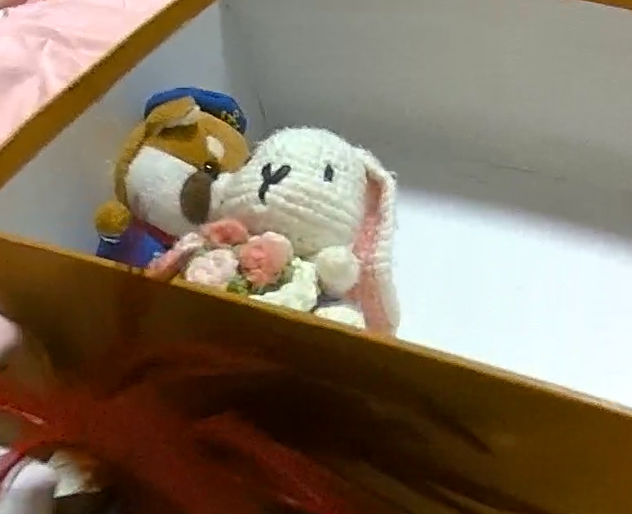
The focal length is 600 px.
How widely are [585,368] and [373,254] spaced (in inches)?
3.95

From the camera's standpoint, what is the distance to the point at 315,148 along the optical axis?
23.6 centimetres

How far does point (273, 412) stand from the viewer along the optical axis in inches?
5.48

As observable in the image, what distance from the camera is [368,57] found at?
0.316 m

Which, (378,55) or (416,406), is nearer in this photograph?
(416,406)

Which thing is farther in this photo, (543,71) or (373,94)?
(373,94)

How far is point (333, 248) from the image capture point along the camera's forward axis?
0.224 m

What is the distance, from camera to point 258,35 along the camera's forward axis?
33.6 cm

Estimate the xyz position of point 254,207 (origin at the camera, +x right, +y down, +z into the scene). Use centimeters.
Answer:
(-2.3, -1.9, 22.8)

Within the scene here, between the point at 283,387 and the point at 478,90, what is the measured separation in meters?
0.219

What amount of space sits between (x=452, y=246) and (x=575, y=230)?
6.5 cm

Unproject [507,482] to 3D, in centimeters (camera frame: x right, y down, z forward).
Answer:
(4.6, 5.0, 13.0)

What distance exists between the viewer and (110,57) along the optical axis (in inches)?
10.30

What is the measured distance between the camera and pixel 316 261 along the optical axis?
0.222m

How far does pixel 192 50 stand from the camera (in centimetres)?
31.2

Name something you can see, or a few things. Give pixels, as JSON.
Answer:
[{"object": "red feather toy", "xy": [180, 468]}]

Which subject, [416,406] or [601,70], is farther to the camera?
[601,70]

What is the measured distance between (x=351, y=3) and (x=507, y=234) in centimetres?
13.8
